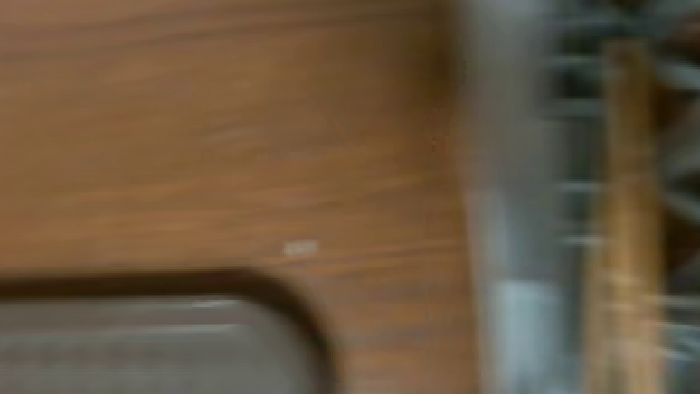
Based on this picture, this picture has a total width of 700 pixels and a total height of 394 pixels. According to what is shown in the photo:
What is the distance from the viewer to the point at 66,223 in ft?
0.907

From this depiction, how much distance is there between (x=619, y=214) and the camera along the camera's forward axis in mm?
232

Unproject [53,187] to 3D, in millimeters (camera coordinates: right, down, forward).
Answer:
(-147, -5, 280)

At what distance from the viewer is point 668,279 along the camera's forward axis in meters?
0.240

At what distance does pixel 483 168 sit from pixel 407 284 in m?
0.060

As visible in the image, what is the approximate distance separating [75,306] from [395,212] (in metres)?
0.156

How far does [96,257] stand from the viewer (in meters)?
0.272

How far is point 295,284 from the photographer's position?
261 mm

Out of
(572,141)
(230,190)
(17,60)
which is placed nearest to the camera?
(572,141)

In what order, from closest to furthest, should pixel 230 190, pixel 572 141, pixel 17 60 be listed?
1. pixel 572 141
2. pixel 230 190
3. pixel 17 60

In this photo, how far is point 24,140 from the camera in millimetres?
286

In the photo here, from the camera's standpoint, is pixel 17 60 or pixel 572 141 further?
pixel 17 60

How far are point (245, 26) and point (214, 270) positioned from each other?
0.384 feet

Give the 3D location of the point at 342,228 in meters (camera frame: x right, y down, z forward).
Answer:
(-0.004, 0.014, 0.263)

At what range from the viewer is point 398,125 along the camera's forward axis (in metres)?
0.269

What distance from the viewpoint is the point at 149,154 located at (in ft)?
0.912

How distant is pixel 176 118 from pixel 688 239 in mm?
227

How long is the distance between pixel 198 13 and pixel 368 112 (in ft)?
0.320

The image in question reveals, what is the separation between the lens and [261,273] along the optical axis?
10.37 inches

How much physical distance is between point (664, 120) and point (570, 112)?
0.127 feet

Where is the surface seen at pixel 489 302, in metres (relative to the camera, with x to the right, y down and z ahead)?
(0.059, 0.045, 0.252)

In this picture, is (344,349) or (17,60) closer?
(344,349)

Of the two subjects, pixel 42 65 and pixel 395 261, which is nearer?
pixel 395 261
